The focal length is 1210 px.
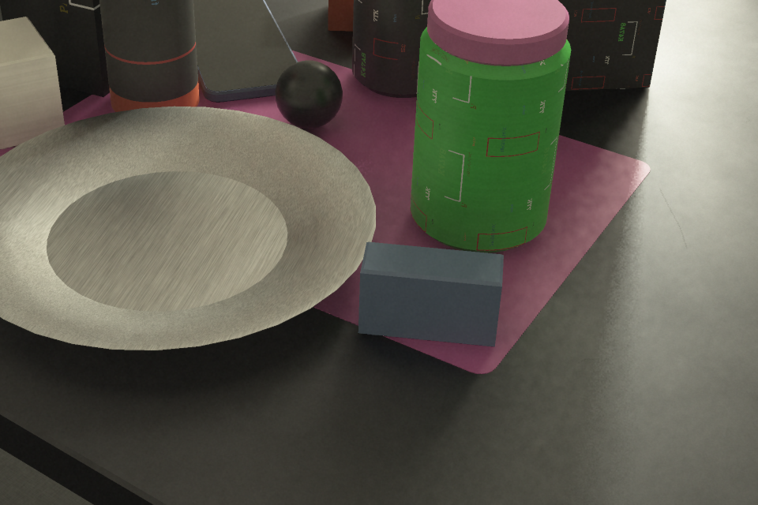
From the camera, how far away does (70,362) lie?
0.59m

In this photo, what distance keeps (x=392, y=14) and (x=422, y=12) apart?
0.02 m

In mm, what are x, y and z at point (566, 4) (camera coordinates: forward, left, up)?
(786, -122, 161)

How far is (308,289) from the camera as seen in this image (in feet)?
2.02

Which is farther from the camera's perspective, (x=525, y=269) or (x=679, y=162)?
(x=679, y=162)

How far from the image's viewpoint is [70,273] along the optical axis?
63.9cm

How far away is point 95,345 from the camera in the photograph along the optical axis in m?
0.57

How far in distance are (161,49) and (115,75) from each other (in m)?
0.04

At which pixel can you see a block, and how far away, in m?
(430, 293), 0.592 m

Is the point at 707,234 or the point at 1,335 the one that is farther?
the point at 707,234

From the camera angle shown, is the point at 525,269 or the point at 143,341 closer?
the point at 143,341

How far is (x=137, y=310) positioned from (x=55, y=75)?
19.2cm

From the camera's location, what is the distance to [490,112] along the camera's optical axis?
2.010ft

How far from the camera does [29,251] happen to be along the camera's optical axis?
64.8cm

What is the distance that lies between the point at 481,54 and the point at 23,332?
267 mm

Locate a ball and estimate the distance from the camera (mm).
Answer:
(309, 94), 744 mm

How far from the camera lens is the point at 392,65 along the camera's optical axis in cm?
78.9

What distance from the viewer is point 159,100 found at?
0.76 m

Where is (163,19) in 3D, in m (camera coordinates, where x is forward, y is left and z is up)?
(0.734, 0.130, 0.141)
